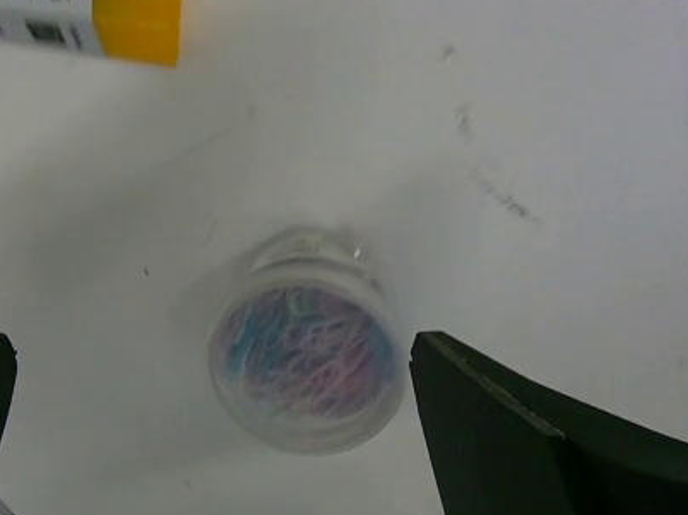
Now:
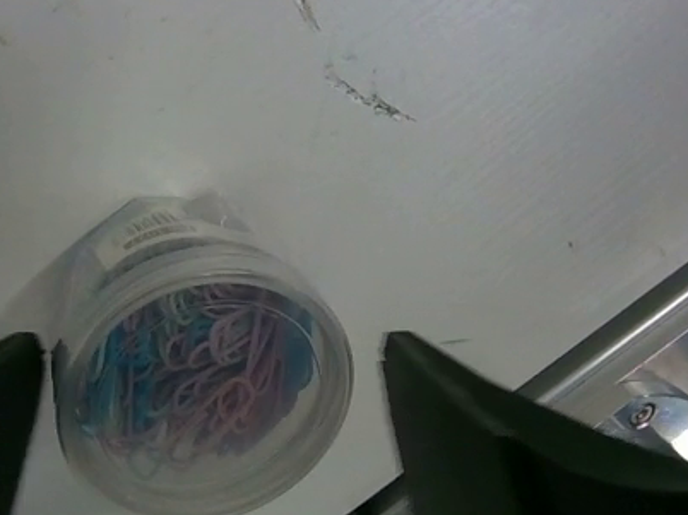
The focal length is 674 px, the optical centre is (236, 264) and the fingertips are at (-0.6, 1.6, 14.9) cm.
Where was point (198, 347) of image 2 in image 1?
[309, 336]
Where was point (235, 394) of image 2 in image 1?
[330, 372]
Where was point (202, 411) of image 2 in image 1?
[308, 380]
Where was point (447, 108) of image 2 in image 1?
[573, 220]
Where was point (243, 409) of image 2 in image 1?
[335, 383]
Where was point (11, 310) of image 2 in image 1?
[208, 279]
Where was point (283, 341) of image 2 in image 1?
[373, 348]
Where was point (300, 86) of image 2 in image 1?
[449, 179]
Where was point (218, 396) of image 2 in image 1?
[320, 371]
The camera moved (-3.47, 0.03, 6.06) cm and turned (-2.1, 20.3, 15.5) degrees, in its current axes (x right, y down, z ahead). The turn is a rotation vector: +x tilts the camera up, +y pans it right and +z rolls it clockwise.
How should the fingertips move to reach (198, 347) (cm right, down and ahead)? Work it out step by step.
In image 1: (309, 336)
Lens distortion: small
Without the rotation = (309, 336) rotated by (2.1, -20.3, -15.5) degrees = (83, 323)
Disparity in x = 83 - 198 = -115 px
Pixels from centre = 83 - 236 = -153 px
Depth = (focal length × move right - pixels from centre × move ahead) / disparity = (674 × (-3.47) - (-153) × 6.06) / (-115) = (-2338.78 - (-927.18)) / (-115) = -1411.6 / (-115) = 12.3 cm
Right of the camera = (x - centre x) × depth / focal length = (198 - 236) × 12.3 / 674 = -0.7 cm
Down from the camera = (y - centre y) × depth / focal length = (347 - 264) × 12.3 / 674 = 1.5 cm
Offset = (right, down, depth) - fingertips = (-0.7, 1.5, 12.3) - (-0.6, 1.6, 14.9) = (-0.1, -0.1, -2.6) cm
Between the fingers? no
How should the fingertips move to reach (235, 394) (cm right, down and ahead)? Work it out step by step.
In image 1: (330, 372)
Lens distortion: small
Without the rotation = (330, 372) rotated by (2.1, -20.3, -15.5) degrees = (114, 351)
Disparity in x = 114 - 235 = -121 px
Pixels from centre = 114 - 236 = -122 px
Depth = (focal length × move right - pixels from centre × move ahead) / disparity = (674 × (-3.47) - (-122) × 6.06) / (-121) = (-2338.78 - (-739.32)) / (-121) = -1599.46 / (-121) = 13.2 cm
Right of the camera = (x - centre x) × depth / focal length = (235 - 236) × 13.2 / 674 = 0.0 cm
Down from the camera = (y - centre y) × depth / focal length = (394 - 264) × 13.2 / 674 = 2.5 cm
Offset = (right, down, depth) - fingertips = (0.0, 2.5, 13.2) - (-0.6, 1.6, 14.9) = (0.6, 0.9, -1.7) cm
Between the fingers? yes
